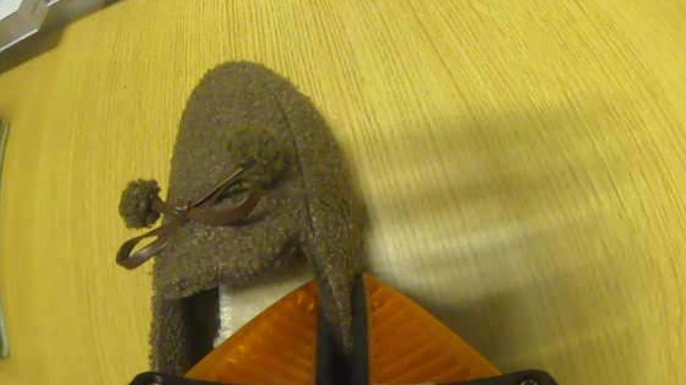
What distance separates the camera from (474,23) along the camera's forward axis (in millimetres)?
228

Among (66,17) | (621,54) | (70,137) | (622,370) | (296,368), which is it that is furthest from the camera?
(66,17)

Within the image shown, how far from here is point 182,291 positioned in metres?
0.143

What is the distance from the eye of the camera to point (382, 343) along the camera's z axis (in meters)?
0.108

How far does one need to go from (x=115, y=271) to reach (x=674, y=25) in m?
0.438

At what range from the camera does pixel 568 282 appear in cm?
17.6

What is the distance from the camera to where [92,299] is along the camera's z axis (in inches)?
8.87

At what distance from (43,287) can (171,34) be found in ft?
0.830

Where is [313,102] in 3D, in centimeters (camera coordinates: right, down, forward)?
(-1.8, -6.2, 23.5)

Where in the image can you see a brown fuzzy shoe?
[253, 184]

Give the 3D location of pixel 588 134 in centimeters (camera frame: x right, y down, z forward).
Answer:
(13.8, -3.2, 19.5)

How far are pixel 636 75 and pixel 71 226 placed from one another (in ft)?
1.321

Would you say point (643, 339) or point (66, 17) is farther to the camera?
point (66, 17)

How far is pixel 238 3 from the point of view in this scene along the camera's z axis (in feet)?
0.895

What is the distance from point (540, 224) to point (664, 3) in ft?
0.760

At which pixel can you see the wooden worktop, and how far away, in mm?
(590, 74), 203 mm

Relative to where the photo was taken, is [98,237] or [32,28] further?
[32,28]

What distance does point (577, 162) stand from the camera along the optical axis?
0.192 metres

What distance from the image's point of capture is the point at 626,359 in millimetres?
156
